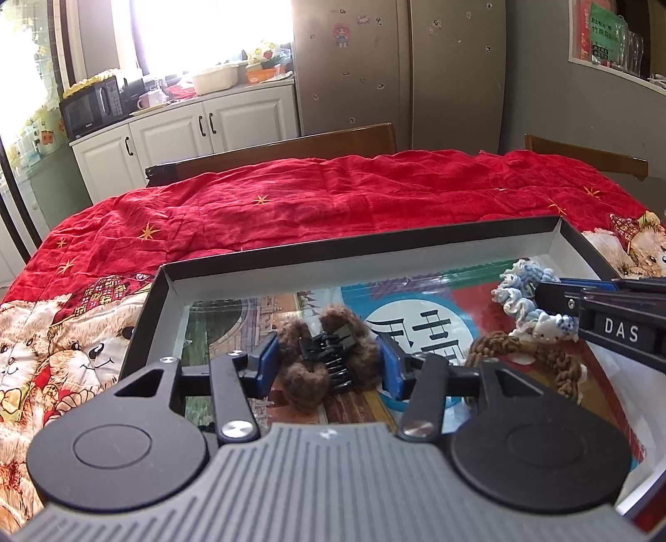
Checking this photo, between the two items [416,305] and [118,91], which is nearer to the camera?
[416,305]

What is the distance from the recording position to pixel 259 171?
0.39m

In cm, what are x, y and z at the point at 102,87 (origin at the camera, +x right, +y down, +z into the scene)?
(-122.5, -95.3, 111.7)

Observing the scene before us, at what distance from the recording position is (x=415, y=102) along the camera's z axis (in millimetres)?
1103

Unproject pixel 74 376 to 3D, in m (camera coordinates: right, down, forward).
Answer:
(-0.194, 0.085, 0.164)

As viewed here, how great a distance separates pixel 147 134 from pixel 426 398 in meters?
1.78

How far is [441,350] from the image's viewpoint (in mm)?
169

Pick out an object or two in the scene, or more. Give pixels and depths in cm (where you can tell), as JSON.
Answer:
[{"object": "brown braided hair band", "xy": [537, 359]}, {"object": "shallow black cardboard tray", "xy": [577, 238], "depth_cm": 19.4}, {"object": "red quilted bear-print cover", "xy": [291, 209], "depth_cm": 30.7}]

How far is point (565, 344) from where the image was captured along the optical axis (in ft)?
0.50

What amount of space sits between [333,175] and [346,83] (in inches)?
35.44

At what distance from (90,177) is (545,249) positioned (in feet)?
6.89

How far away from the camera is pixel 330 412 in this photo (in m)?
0.15

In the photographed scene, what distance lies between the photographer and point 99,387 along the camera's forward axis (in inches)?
6.30

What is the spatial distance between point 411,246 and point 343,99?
3.528 feet

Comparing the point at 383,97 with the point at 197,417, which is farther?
the point at 383,97

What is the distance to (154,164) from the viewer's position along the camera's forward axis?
1453 millimetres

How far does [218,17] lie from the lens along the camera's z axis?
1361mm

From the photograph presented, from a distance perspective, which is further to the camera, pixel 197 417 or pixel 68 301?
pixel 68 301
